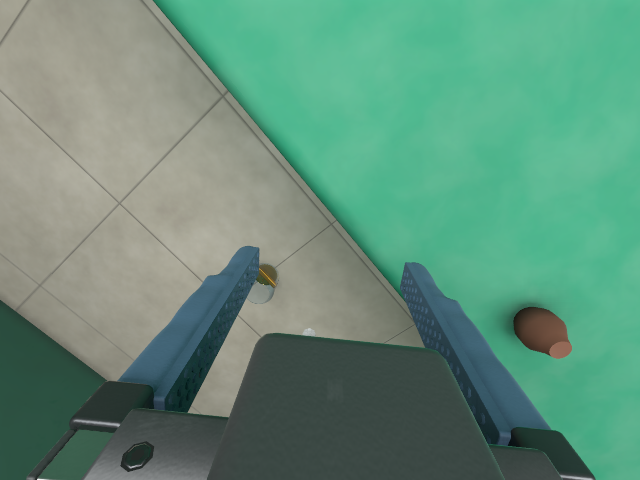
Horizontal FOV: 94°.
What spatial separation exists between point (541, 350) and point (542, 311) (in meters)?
0.027

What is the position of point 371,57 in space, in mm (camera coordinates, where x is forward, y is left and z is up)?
(170, -30, 105)

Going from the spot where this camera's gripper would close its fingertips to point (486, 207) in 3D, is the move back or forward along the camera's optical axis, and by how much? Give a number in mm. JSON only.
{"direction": "forward", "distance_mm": 29}

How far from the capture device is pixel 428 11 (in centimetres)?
16.1

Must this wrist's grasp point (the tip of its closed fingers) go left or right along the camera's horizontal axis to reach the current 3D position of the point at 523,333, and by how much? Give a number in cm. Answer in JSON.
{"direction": "right", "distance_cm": 13.8}

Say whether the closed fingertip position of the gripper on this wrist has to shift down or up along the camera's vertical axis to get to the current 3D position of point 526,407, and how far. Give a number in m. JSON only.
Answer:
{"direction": "down", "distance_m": 0.029}

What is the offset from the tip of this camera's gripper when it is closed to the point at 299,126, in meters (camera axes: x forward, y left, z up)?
(0.016, 0.019, 0.087)

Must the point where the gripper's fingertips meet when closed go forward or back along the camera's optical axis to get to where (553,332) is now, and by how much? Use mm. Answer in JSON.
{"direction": "forward", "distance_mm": 29}

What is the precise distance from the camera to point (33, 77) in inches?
33.86

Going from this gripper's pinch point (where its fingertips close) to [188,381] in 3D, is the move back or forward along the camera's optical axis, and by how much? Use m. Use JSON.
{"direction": "back", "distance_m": 0.084}

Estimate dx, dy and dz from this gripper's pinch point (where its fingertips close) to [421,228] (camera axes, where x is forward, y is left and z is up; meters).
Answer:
(0.036, -0.064, 0.024)

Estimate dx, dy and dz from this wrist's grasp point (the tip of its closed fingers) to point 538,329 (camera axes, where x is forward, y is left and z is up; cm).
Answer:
(3.4, -14.3, -4.5)

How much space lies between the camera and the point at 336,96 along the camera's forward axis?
17.8cm

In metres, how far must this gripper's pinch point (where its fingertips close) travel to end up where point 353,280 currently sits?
0.897

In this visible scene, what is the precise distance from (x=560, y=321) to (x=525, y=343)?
0.027 meters

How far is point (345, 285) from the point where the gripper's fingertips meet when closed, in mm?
904

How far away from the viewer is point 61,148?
928mm

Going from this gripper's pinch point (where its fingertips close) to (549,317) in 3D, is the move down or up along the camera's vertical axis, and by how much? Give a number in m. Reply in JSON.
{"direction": "down", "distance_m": 0.037}

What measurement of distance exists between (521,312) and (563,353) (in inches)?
1.33

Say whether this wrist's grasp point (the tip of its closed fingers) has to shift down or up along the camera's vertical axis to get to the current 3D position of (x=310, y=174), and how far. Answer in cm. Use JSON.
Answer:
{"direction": "up", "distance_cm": 5.9}
